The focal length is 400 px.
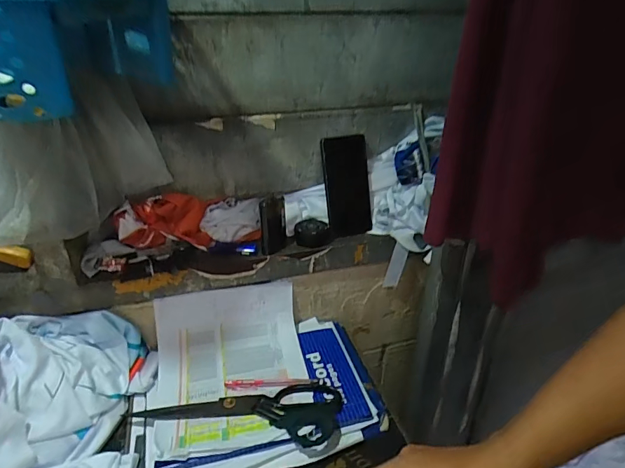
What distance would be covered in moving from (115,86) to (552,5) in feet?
1.727

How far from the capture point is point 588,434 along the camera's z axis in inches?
13.92

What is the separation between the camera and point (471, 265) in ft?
2.169

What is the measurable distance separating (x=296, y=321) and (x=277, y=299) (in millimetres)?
69

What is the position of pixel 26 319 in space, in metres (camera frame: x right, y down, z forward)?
(-0.397, 0.119, 0.561)

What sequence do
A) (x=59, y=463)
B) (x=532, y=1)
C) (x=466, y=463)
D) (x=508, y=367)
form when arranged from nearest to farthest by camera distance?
(x=466, y=463) → (x=532, y=1) → (x=59, y=463) → (x=508, y=367)

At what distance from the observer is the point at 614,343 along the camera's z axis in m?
0.362

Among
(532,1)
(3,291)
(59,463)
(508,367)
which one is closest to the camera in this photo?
(532,1)

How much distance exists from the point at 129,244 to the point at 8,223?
0.580 ft

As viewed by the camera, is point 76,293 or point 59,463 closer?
point 59,463

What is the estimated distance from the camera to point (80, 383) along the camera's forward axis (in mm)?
564

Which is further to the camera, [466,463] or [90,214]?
[90,214]

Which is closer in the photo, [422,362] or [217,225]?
[217,225]

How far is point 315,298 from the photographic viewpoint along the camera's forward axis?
72.3cm

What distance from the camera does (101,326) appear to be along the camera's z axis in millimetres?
594

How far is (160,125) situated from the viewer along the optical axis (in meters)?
0.570

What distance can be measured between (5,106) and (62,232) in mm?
192

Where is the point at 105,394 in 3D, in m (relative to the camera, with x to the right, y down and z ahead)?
(-0.293, 0.227, 0.573)

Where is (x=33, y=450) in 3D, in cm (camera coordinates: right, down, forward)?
(-33.6, 26.1, 48.6)

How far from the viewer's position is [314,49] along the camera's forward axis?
0.616 m

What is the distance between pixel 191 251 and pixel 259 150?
0.637 feet

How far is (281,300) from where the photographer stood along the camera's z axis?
69.2 centimetres

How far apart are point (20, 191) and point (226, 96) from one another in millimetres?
293
